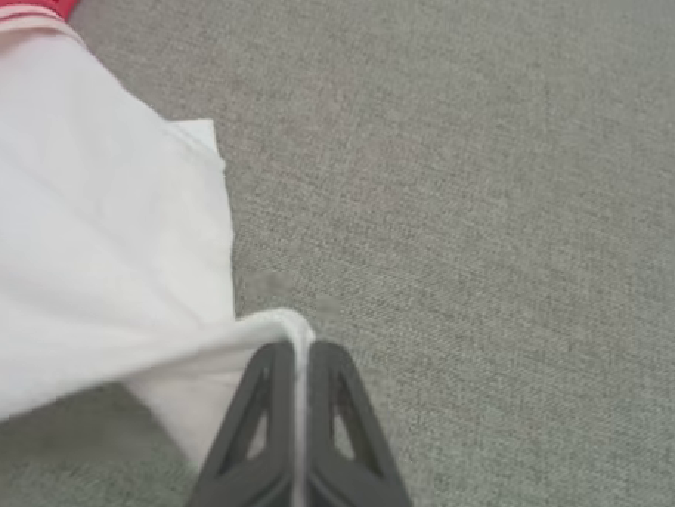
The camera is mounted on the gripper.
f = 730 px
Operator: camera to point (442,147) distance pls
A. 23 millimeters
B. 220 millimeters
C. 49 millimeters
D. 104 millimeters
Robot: B. 220 millimeters
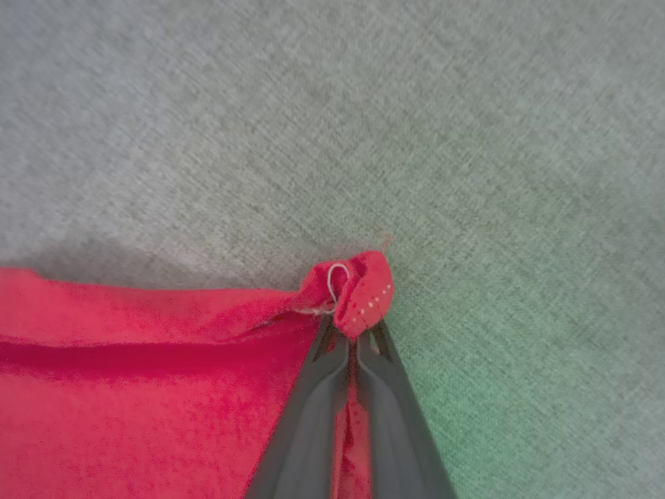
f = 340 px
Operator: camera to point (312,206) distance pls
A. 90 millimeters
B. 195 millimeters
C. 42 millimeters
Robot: A. 90 millimeters
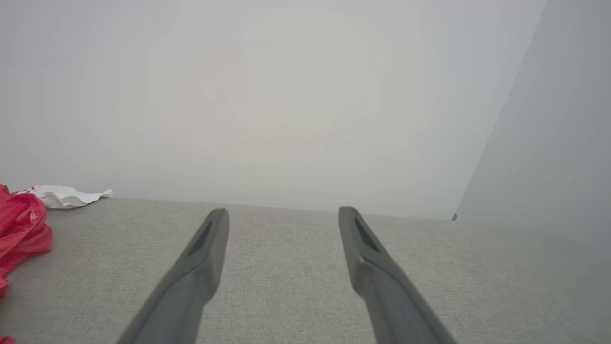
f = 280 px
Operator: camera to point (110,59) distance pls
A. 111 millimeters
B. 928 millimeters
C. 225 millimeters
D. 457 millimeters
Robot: D. 457 millimeters
